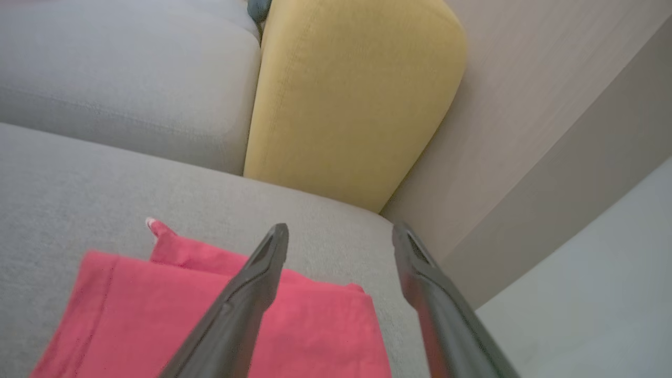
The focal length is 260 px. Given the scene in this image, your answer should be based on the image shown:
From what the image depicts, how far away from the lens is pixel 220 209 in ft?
0.963

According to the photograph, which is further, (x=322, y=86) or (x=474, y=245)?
(x=474, y=245)

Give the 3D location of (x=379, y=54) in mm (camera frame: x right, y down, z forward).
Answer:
(62, -220, 363)

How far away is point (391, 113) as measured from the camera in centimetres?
41.9

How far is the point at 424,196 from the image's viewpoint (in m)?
0.501

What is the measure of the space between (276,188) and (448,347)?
348 mm

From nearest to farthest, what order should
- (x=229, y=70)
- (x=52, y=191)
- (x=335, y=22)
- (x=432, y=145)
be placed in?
(x=52, y=191) → (x=335, y=22) → (x=432, y=145) → (x=229, y=70)

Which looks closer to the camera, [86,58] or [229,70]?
[86,58]

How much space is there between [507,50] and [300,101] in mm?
337

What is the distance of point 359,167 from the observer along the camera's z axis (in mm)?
477

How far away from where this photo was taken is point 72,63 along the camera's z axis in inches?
16.66

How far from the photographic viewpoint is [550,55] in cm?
33.6

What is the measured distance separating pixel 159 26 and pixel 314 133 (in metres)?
0.704

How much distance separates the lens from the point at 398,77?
0.386 meters

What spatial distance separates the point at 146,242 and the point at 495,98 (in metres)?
0.499

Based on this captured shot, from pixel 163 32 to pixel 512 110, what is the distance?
892 millimetres

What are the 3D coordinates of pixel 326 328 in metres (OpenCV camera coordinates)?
(-0.007, 0.090, 0.194)

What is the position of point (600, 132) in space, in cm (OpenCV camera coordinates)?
(33.8, -10.0, 31.6)

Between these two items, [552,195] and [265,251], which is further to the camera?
[552,195]

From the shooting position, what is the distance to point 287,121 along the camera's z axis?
1.353 feet

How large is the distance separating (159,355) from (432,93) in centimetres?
45.8

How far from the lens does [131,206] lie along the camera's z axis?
246mm

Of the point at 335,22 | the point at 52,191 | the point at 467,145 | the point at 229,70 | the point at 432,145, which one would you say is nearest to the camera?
the point at 52,191
